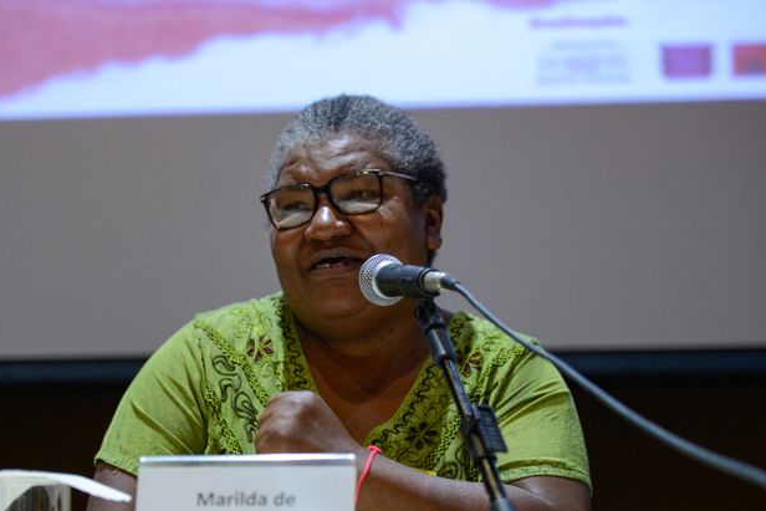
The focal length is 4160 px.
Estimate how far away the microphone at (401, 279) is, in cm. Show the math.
Edges: (362, 264), (449, 291)
Real size across the view ≈ 6.9 cm
Apparent size = sqrt((449 - 362)^2 + (291 - 264)^2) = 91 px
Distance from the camera = focal length * real size / apparent size = 4160 * 6.9 / 91 = 315.4 cm
